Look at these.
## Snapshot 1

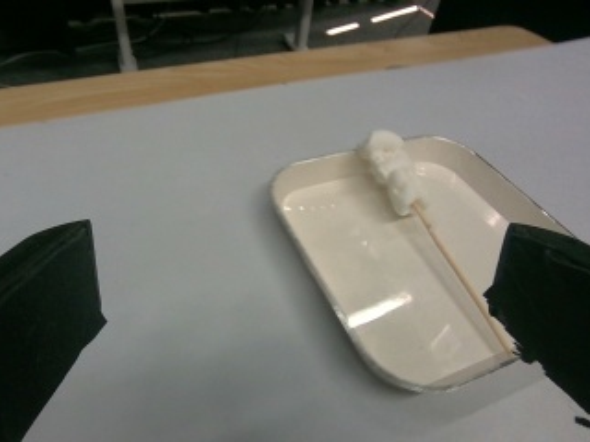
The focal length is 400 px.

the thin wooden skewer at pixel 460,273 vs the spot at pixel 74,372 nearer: the spot at pixel 74,372
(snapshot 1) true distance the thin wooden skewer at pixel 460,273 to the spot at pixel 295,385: 111 mm
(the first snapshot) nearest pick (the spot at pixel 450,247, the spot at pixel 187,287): the spot at pixel 187,287
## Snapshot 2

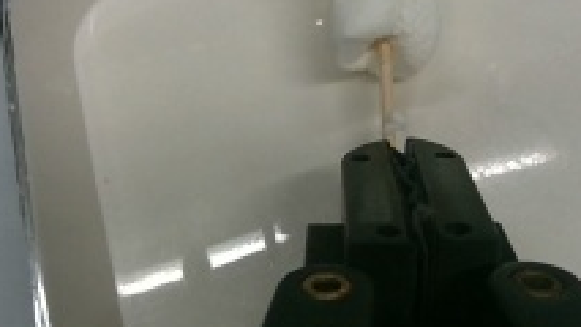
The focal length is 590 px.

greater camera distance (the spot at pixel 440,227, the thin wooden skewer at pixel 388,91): the thin wooden skewer at pixel 388,91
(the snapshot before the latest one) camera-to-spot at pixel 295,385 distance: 179 mm
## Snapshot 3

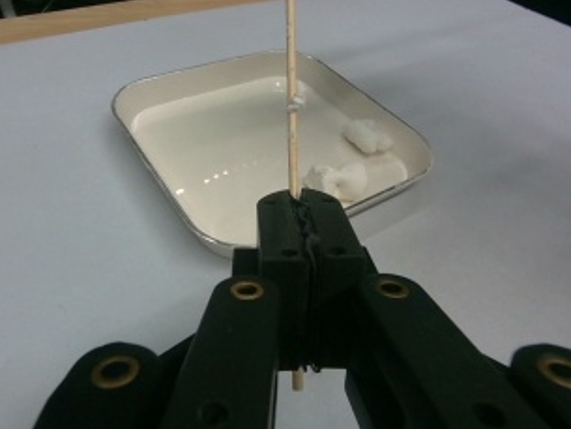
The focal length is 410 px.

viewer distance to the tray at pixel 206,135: 250 mm
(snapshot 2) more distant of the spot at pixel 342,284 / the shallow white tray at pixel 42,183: the shallow white tray at pixel 42,183
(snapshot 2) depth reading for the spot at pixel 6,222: 125 mm
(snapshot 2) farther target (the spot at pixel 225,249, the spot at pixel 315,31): the spot at pixel 315,31
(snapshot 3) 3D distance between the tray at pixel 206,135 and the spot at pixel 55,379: 156 mm
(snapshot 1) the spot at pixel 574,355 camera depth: 67 mm
